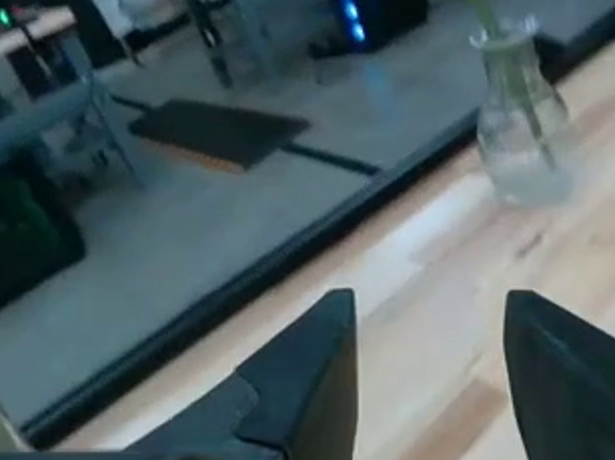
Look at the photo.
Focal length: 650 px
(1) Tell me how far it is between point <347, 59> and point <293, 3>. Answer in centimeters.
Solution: 43.5 centimeters.
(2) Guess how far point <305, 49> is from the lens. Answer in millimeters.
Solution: 3785 millimeters.
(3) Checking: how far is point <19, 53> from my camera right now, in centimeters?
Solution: 289.2 centimeters.
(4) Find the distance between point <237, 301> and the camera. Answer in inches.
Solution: 20.1 inches.
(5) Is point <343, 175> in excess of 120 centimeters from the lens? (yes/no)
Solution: Yes.
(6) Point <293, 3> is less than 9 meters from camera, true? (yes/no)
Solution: Yes.
